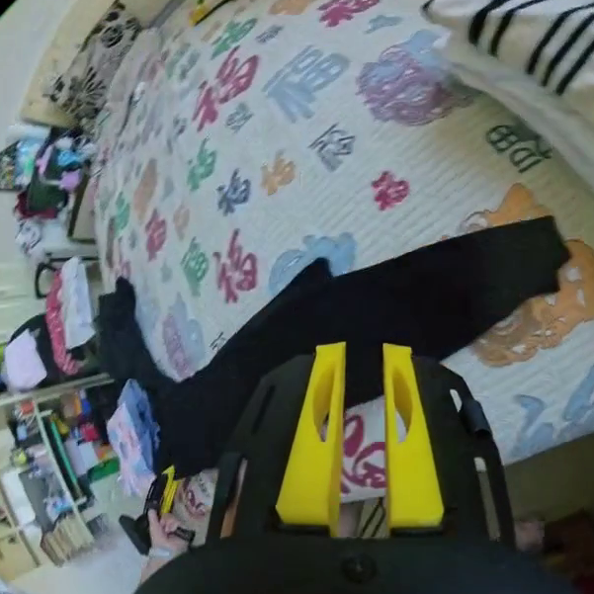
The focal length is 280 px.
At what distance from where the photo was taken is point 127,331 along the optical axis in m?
0.707

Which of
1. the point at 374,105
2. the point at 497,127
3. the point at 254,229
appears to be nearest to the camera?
the point at 497,127

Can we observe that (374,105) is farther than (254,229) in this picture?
No

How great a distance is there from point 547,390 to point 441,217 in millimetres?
220

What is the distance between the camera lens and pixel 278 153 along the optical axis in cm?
41.1

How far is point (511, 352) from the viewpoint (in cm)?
22.6

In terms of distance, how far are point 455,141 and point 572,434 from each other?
36.1 centimetres

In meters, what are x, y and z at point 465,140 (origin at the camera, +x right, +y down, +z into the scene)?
(0.171, -0.185, 0.255)

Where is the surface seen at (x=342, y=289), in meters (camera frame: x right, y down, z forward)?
(0.055, -0.010, 0.340)

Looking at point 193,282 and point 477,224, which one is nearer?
point 477,224

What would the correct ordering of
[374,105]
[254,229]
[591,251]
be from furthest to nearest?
[254,229]
[374,105]
[591,251]

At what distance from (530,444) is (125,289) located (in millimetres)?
945

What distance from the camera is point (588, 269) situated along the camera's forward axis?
0.582 feet

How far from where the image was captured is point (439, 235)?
0.274 meters

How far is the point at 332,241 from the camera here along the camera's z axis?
0.353 meters

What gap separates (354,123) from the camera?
33.6cm

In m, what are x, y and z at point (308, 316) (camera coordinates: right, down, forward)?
(0.015, 0.025, 0.369)

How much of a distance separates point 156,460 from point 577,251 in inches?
34.28

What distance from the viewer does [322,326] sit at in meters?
0.355

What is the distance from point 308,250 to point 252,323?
14.5cm

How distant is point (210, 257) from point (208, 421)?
0.312 meters

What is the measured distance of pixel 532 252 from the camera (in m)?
0.214

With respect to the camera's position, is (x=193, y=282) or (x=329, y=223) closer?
(x=329, y=223)
